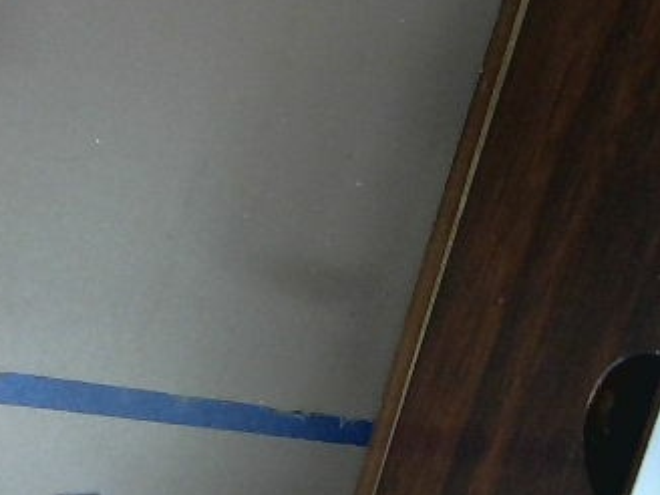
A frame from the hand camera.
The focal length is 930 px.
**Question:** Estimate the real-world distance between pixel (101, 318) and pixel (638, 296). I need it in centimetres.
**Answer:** I get 15.4 cm.

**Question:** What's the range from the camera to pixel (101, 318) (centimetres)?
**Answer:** It's about 28.3 cm away.

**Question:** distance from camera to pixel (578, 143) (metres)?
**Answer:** 0.253 m.

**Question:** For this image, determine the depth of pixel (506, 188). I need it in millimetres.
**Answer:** It's roughly 280 mm from the lens.

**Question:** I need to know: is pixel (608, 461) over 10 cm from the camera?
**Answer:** yes

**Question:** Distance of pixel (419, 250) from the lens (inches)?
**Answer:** It's roughly 12.5 in from the lens.

